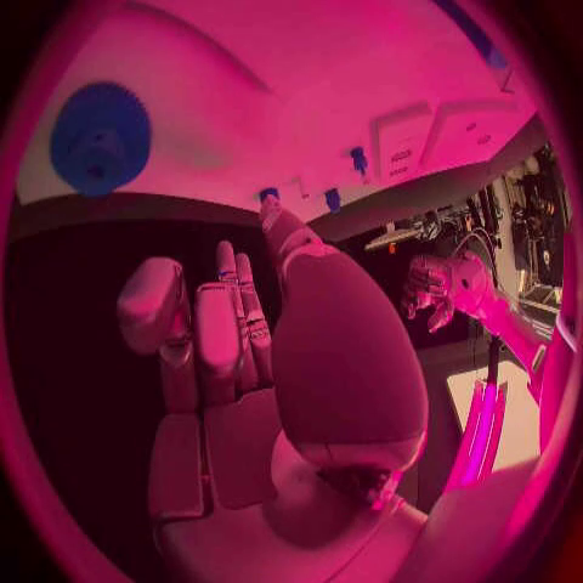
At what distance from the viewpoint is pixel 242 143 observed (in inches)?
3.75

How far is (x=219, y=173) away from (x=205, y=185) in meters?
0.018

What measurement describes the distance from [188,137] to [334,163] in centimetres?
13.5

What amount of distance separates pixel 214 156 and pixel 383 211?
424 mm

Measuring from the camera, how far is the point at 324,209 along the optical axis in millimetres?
276

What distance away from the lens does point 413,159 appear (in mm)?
136

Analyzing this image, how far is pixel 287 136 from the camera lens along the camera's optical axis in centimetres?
10.0

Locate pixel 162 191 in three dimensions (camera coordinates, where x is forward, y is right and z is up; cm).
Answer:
(10.3, -10.6, 6.7)

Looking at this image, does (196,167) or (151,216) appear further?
(151,216)

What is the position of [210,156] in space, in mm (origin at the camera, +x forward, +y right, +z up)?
(95, -56, 78)

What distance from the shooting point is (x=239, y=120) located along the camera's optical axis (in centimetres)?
7.6

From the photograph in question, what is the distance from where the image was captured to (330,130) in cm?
10.0

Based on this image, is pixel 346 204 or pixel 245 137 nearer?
pixel 245 137

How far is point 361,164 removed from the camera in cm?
13.2

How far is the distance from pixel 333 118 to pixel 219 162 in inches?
3.50

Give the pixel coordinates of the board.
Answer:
[242, 74]

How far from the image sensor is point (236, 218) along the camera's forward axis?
8.91 inches
